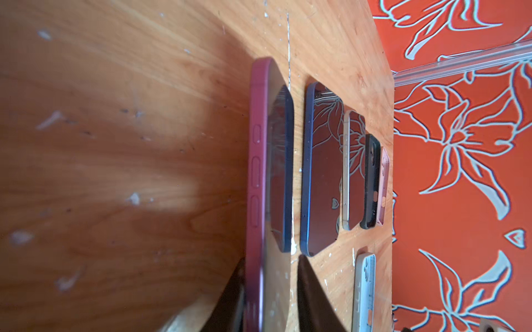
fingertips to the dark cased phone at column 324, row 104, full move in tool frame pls Right by 53 mm / up by 52 mm / forward by 118 mm
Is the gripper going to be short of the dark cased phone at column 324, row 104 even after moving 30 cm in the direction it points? No
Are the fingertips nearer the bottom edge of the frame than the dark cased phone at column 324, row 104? Yes
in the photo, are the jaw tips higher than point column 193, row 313 Yes
